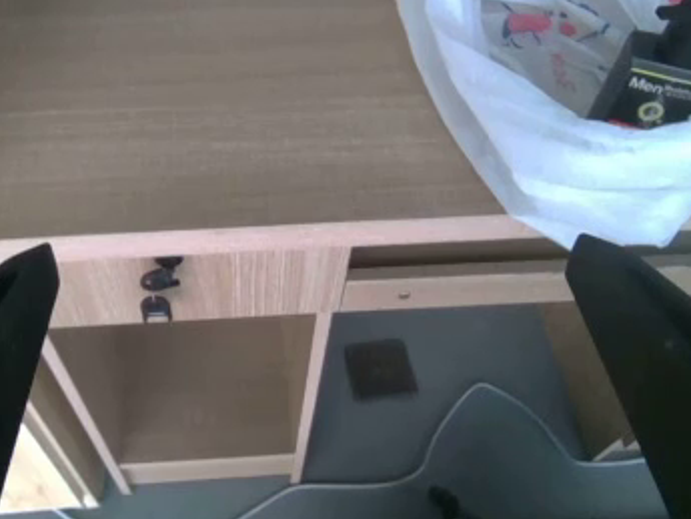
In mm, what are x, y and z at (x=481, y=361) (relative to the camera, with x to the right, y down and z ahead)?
(244, 188, 1239)

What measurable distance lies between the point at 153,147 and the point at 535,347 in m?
0.964

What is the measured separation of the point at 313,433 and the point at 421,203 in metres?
0.711

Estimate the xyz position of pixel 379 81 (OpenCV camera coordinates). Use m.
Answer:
(0.027, -0.149, 0.566)

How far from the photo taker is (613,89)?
0.482 metres

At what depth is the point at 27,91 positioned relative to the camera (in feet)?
1.665

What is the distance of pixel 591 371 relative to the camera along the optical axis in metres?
1.133

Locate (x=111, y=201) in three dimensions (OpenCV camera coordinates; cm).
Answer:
(-16.5, -4.1, 44.8)

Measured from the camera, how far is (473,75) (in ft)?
1.561

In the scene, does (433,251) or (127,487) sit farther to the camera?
(127,487)

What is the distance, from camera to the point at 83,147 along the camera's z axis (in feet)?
1.563

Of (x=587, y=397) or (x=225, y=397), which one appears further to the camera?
(x=587, y=397)

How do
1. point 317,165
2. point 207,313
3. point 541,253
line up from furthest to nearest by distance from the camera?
point 541,253 > point 207,313 > point 317,165

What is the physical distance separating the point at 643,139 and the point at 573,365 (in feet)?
2.701

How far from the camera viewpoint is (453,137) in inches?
21.02

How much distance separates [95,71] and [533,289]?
0.423 metres

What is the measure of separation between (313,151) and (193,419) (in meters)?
0.605

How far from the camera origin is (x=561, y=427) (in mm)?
1178

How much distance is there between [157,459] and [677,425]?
36.38 inches

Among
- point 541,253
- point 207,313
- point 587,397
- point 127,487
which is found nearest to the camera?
point 207,313

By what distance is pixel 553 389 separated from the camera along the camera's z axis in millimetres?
1224

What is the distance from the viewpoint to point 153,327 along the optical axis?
1.056 m

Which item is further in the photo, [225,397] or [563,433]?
[563,433]
